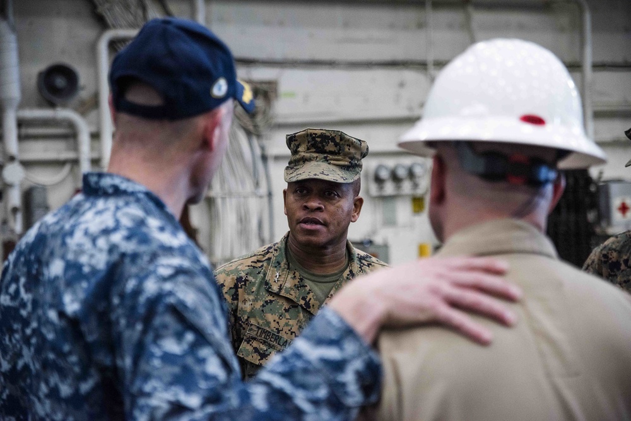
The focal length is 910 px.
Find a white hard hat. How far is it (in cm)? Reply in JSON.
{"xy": [507, 103], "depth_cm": 137.3}
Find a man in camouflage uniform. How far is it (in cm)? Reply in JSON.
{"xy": [301, 252], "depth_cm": 214.1}
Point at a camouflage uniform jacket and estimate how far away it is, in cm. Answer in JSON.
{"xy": [274, 300], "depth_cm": 206.5}
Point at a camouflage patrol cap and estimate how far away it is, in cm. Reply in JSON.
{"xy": [324, 156], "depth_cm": 218.8}
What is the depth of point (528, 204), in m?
1.343
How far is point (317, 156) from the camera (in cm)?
218.3
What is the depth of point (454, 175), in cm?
135.1
